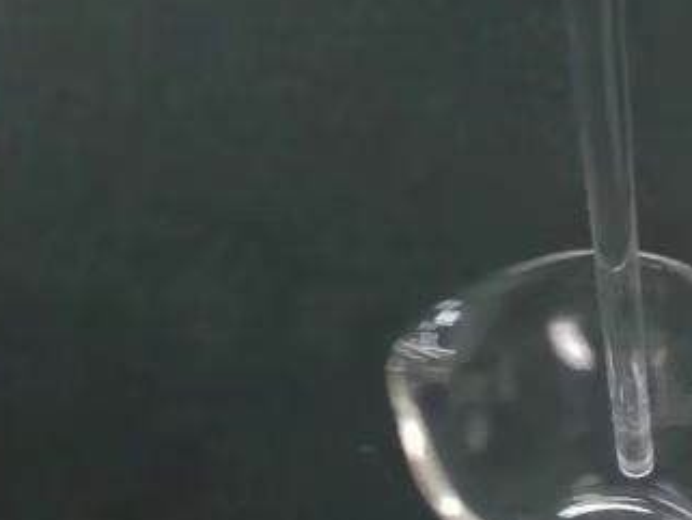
Question: Depth-wise, the surface at [630, 363] or the surface at [251, 87]: which comes first?
Answer: the surface at [630, 363]

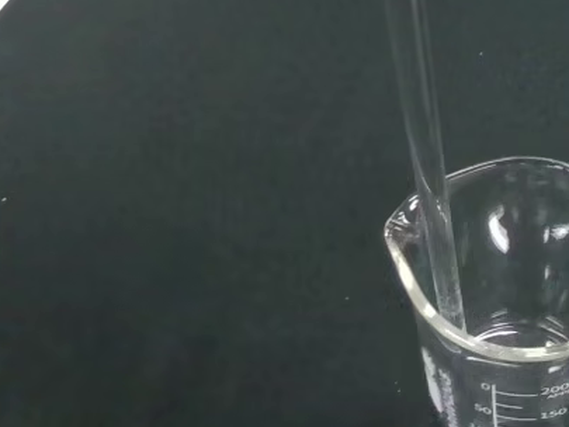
Question: Depth-wise, the surface at [250, 424] or the surface at [486, 61]: which comes first?
Answer: the surface at [250, 424]

